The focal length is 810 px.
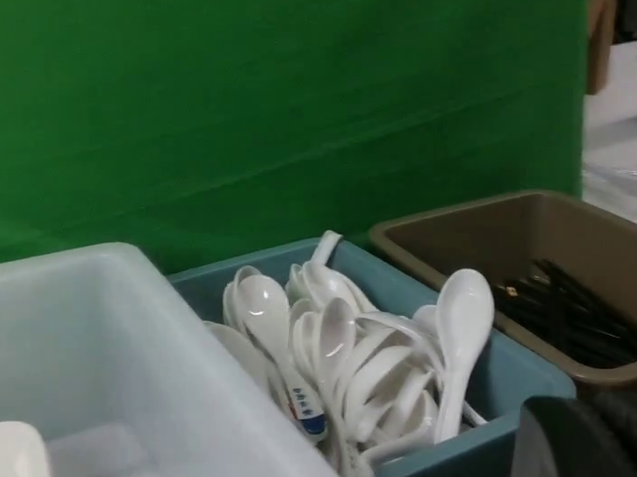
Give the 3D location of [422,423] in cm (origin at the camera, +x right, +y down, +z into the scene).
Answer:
(7.1, 12.8, 56.6)

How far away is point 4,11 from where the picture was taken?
0.573 meters

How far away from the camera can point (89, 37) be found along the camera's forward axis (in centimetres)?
61.0

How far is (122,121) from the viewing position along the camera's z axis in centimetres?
65.0

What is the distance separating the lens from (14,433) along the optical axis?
0.563 metres

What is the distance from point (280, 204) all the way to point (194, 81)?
14.9 centimetres

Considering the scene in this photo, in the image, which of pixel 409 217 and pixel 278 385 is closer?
pixel 278 385

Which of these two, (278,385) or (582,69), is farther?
(582,69)

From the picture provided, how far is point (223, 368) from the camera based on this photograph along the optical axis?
486mm

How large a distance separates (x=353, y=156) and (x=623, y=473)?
2.268 feet

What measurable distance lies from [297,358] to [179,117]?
225mm

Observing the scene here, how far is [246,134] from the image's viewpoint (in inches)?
28.02

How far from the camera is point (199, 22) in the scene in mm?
650

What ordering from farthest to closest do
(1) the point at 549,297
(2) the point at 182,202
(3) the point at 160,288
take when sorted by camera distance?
1. (1) the point at 549,297
2. (2) the point at 182,202
3. (3) the point at 160,288

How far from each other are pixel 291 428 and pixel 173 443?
158mm

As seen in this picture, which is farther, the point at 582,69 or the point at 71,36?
the point at 582,69

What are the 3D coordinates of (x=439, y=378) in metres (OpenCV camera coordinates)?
(0.089, 0.104, 0.606)

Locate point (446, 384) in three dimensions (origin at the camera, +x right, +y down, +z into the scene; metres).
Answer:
(0.092, 0.106, 0.595)

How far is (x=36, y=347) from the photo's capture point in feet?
2.023

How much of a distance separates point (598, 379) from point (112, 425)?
38.2 centimetres

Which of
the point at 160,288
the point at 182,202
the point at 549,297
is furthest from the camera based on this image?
the point at 549,297

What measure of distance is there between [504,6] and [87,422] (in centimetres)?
54.4

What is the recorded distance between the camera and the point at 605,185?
1.160m
